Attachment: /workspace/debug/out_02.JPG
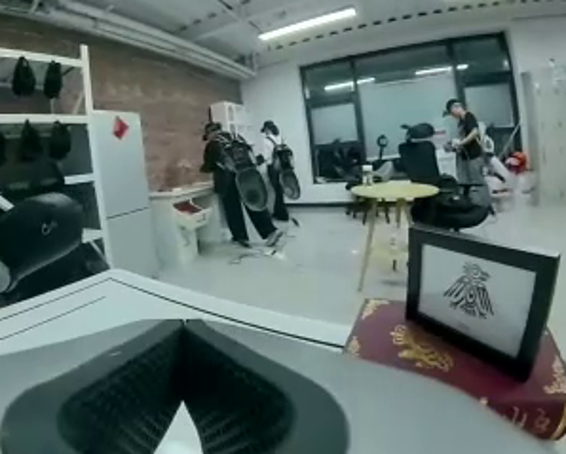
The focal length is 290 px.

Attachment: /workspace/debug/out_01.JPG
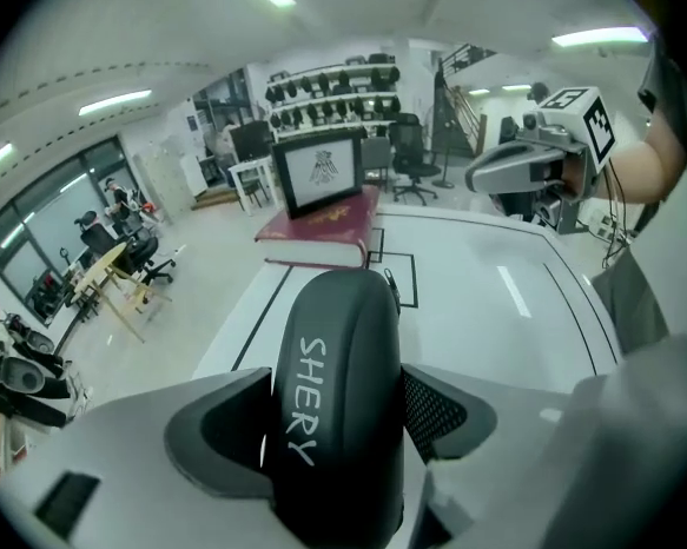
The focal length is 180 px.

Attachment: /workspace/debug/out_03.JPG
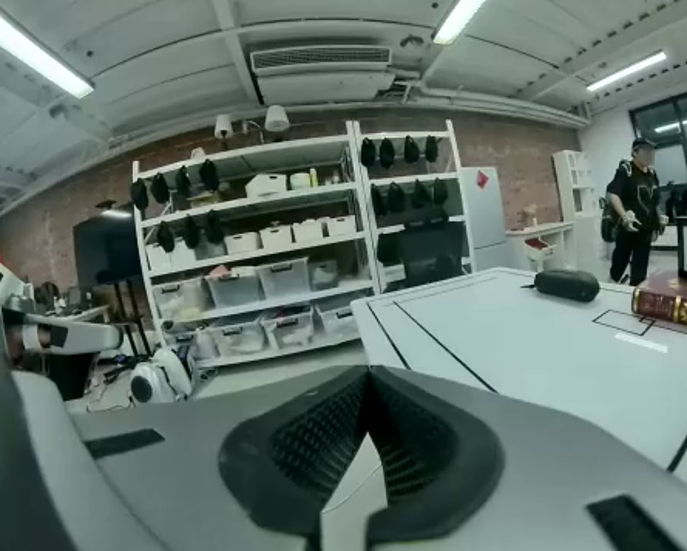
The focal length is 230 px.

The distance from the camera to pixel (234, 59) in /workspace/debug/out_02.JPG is 4.38 m.
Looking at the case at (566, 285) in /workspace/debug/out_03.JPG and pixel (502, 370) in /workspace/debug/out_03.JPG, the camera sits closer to pixel (502, 370) in /workspace/debug/out_03.JPG.
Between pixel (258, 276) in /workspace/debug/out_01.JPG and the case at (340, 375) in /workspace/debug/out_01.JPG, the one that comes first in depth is the case at (340, 375) in /workspace/debug/out_01.JPG.
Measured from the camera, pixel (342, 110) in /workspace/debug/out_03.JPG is 2.37 m away.
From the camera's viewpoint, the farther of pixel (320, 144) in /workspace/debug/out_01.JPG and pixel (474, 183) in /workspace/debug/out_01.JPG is pixel (320, 144) in /workspace/debug/out_01.JPG.
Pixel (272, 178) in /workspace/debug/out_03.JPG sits 1.74 m from the camera.
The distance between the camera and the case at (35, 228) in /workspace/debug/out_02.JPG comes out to 0.15 m.
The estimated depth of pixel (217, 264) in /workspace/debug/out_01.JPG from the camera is 1.64 m.
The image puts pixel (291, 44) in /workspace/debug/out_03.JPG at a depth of 1.56 m.
